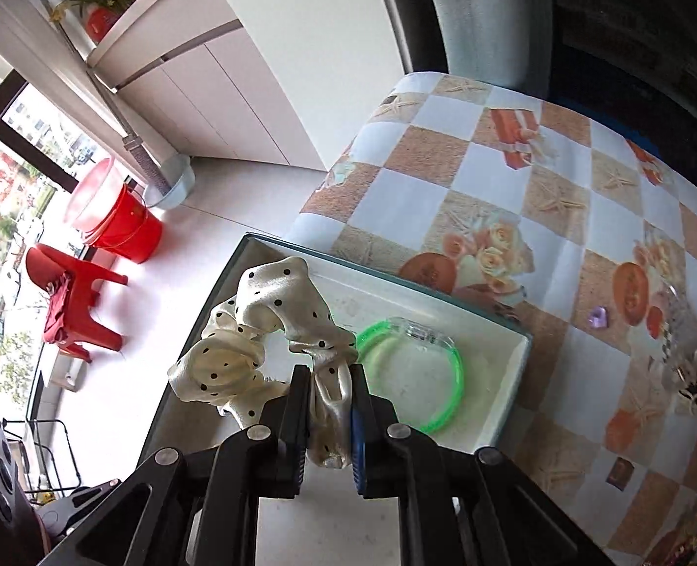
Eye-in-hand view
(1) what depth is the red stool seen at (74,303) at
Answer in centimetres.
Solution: About 87 cm
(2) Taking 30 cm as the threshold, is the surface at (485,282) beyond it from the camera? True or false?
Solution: False
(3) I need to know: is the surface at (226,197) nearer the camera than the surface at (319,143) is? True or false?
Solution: False
